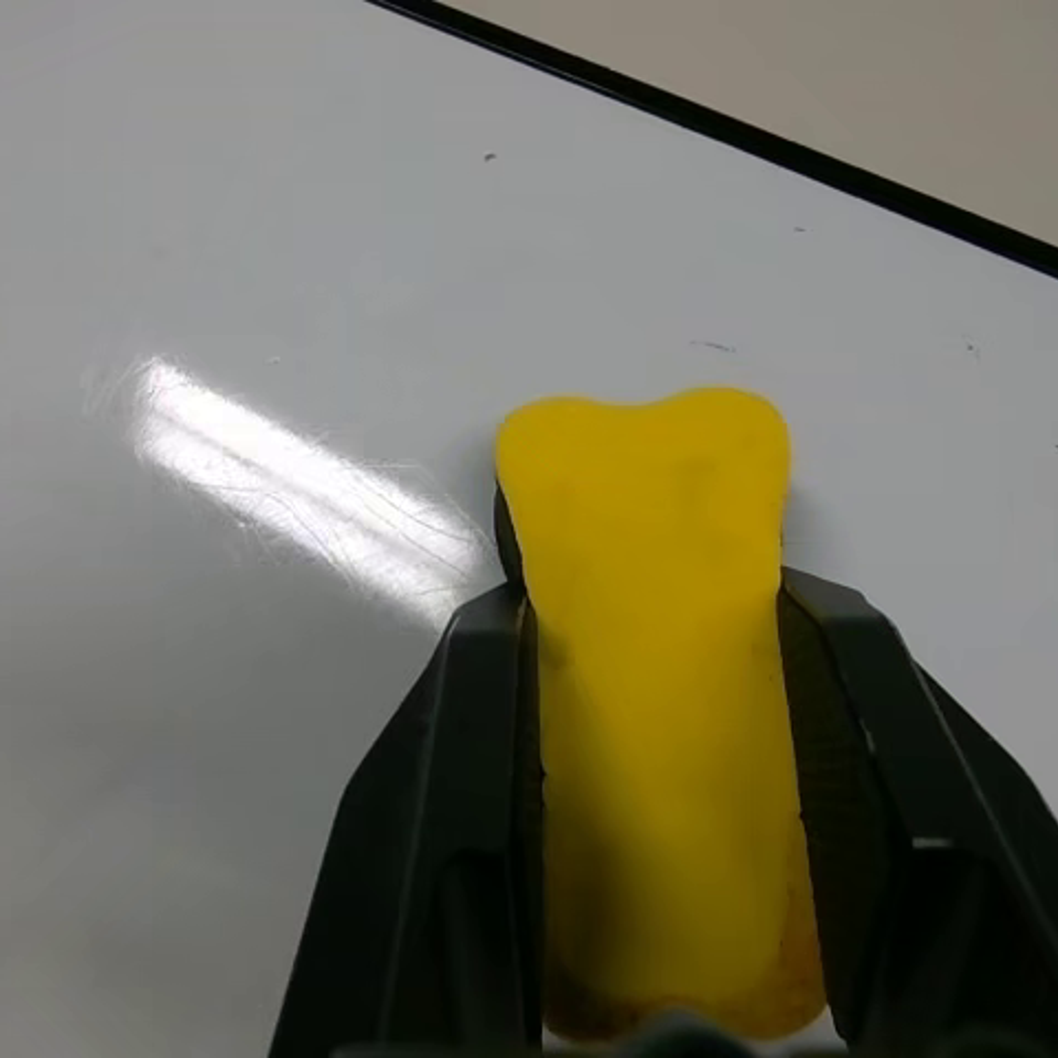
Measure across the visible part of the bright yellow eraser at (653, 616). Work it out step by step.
Physical size ≈ 6.4 cm
Endpoints: (640, 403), (679, 1008)
Size in the image = sqrt((679 - 640)^2 + (1008 - 403)^2) = 606 px
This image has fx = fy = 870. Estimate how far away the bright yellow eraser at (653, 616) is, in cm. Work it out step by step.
Distance from the camera = focal length * physical size / size in the image = 870 * 6.4 / 606 = 9.2 cm
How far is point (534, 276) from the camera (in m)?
0.13
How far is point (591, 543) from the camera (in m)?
0.10
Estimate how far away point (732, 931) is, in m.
0.08
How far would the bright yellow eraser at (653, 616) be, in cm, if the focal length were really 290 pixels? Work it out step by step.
Distance from the camera = focal length * physical size / size in the image = 290 * 6.4 / 606 = 3.1 cm
